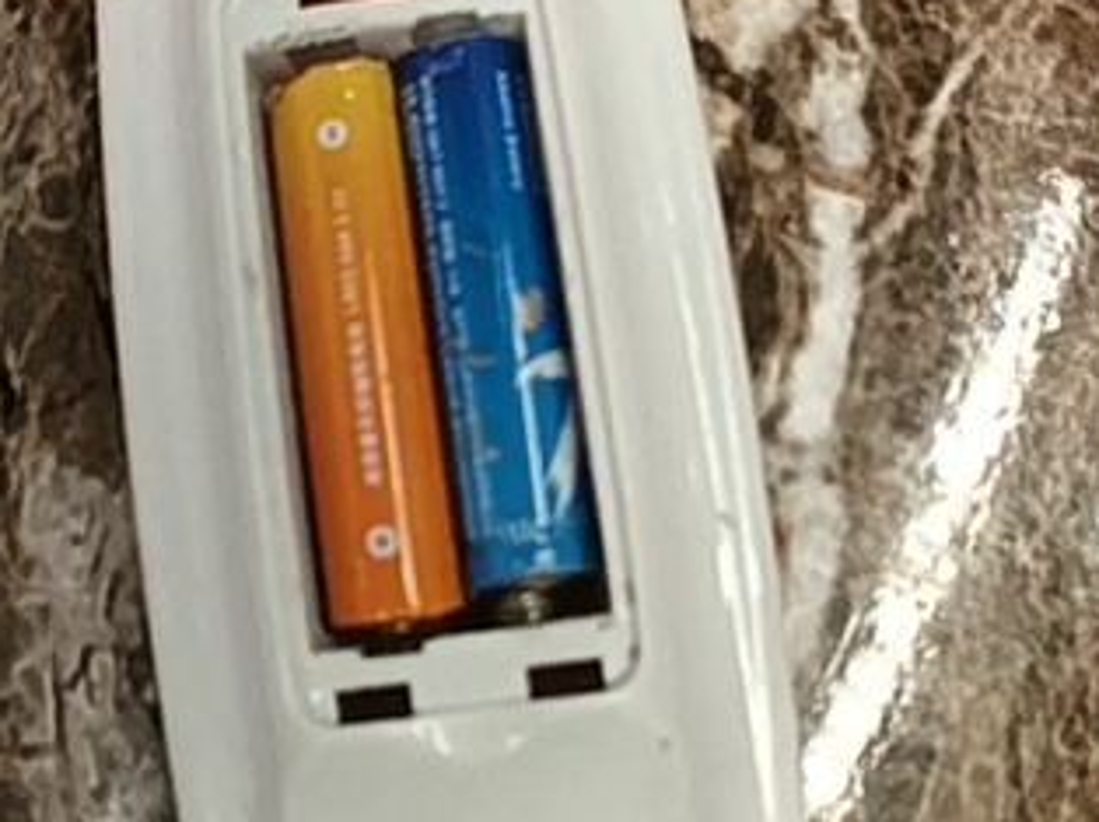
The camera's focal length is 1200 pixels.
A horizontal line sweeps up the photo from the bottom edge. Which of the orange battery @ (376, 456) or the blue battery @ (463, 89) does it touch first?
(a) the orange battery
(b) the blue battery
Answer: (a)
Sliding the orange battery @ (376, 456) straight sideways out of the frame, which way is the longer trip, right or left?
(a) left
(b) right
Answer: (b)
